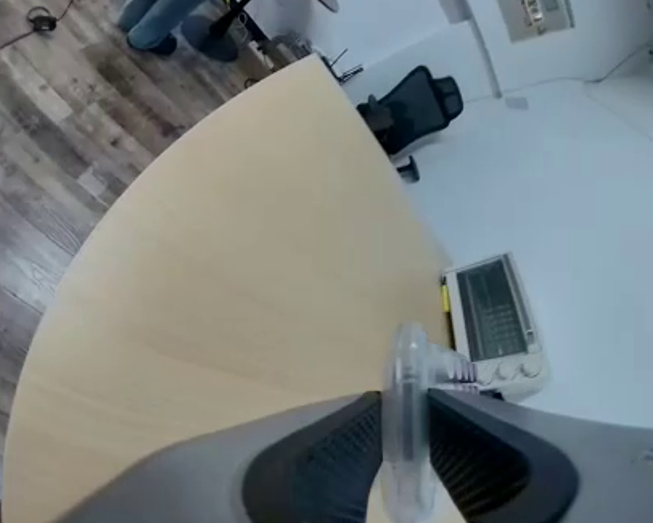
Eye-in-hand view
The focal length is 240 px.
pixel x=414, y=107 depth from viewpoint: 148 centimetres
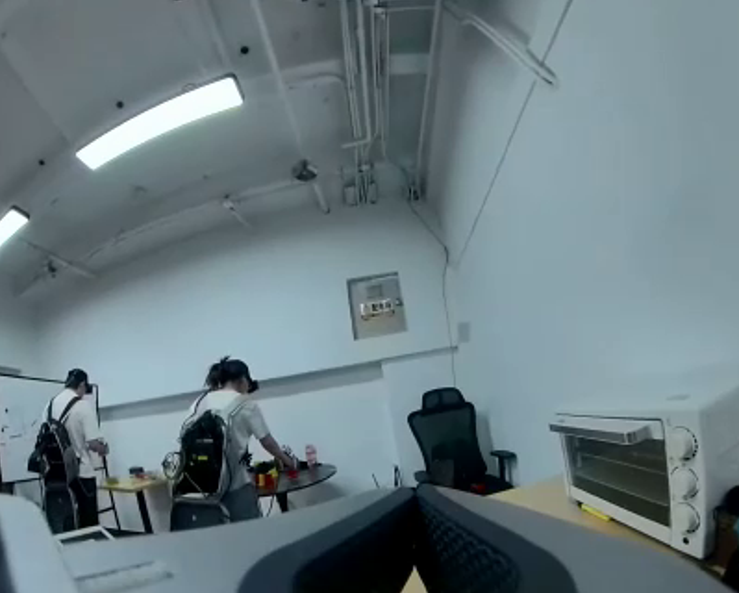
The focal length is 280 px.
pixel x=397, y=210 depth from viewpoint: 269 centimetres
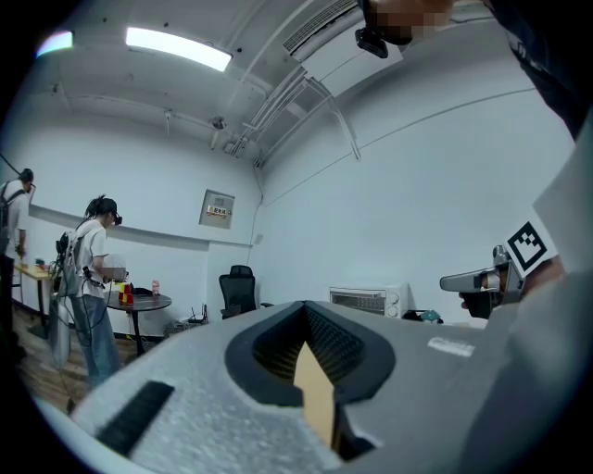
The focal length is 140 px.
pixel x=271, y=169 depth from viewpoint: 231 centimetres
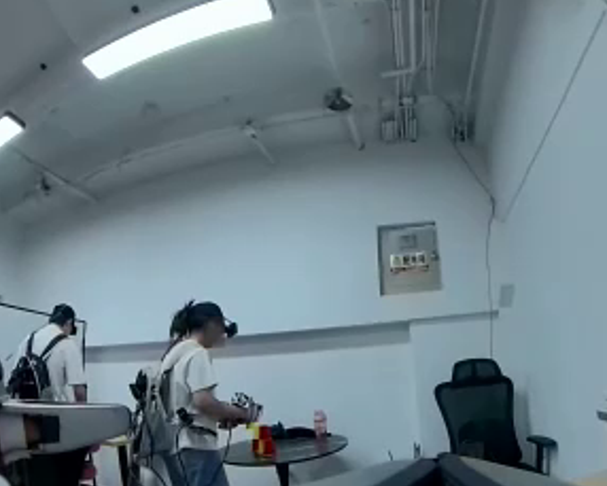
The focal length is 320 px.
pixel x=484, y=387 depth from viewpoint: 157 centimetres
